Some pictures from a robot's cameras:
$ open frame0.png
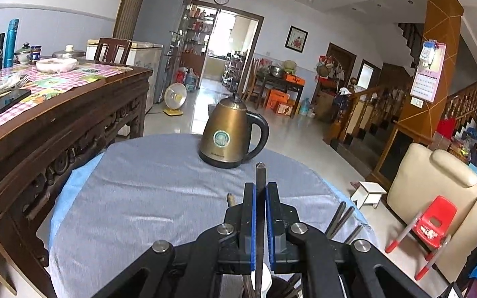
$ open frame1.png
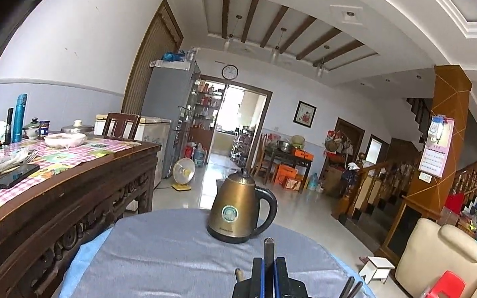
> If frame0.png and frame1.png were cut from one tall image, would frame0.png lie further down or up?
down
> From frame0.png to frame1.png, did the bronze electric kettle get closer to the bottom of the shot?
yes
